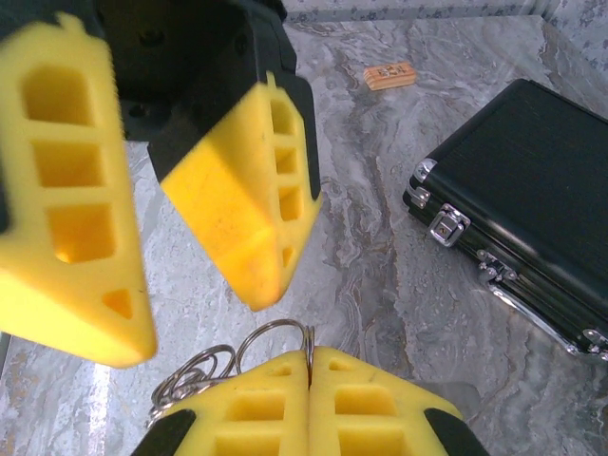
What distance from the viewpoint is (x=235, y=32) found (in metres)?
0.10

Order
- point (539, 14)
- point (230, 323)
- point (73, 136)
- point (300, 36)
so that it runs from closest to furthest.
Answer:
point (73, 136) → point (230, 323) → point (300, 36) → point (539, 14)

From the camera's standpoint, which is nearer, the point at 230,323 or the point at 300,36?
the point at 230,323

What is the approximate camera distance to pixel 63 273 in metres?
0.06

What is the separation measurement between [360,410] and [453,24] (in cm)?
65.0

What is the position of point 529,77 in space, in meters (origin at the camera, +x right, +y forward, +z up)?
(0.310, 0.508, 0.209)

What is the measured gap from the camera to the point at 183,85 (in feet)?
0.39

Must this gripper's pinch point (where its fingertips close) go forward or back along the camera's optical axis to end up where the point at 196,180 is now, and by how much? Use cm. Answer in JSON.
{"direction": "forward", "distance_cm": 2.7}

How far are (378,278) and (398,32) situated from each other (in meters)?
0.41

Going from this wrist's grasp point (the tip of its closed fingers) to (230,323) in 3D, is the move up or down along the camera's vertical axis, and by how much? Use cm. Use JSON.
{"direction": "down", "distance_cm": 4.1}

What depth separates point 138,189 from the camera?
1.191 feet

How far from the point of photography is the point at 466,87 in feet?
1.59

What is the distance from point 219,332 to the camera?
11.53 inches

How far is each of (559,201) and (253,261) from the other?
0.971 ft

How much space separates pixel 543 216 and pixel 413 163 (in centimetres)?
14.7

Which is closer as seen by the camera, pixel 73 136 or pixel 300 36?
pixel 73 136

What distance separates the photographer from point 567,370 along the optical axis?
29.4 cm

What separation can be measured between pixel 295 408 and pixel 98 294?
0.131ft

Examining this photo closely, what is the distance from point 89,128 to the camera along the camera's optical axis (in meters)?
0.07

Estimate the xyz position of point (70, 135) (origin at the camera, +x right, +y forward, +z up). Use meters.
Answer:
(-0.040, 0.062, 0.016)

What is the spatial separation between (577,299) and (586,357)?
5.3 centimetres

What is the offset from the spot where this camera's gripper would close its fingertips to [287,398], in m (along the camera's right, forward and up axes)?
(-0.004, -0.025, 0.004)

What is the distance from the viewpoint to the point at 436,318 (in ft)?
1.02

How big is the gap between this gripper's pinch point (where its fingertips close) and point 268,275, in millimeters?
27

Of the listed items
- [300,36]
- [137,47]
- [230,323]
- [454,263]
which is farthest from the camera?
[300,36]

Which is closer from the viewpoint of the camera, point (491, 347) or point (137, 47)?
point (137, 47)

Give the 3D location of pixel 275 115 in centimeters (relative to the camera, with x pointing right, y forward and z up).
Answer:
(-0.9, 10.8, 3.3)
